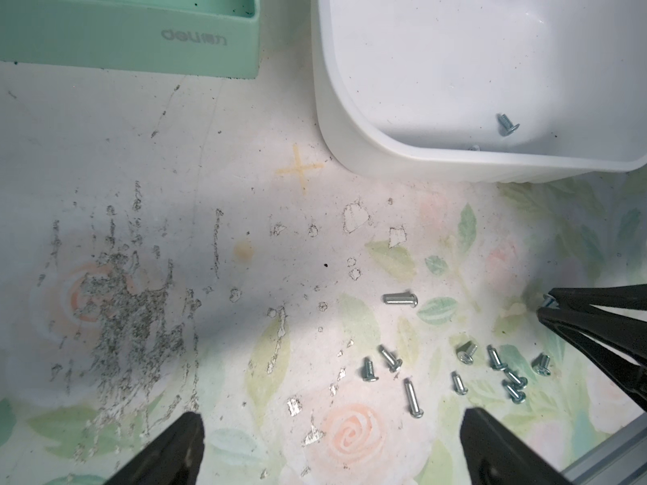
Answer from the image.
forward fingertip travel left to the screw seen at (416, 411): 0.07m
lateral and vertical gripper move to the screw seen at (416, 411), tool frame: 0.06m to the right, 0.10m down
